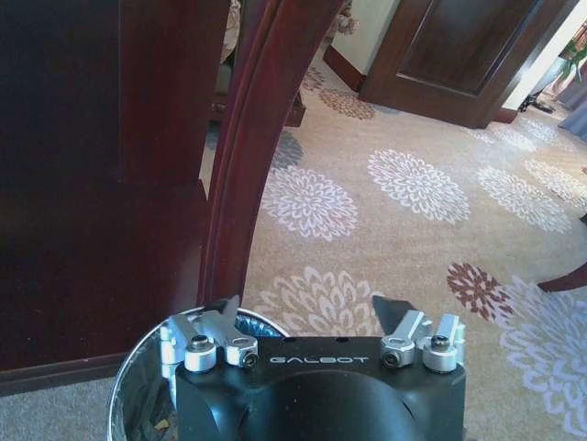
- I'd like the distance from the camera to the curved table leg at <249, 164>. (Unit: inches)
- 18.3 in.
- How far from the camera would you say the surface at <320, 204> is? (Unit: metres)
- 1.129 m.
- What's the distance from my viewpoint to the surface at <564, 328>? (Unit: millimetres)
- 1057 mm.
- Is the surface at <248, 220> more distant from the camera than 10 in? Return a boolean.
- True
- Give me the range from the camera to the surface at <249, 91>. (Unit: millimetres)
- 391 mm.
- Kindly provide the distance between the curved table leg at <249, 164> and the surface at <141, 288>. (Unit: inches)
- 13.5 in.
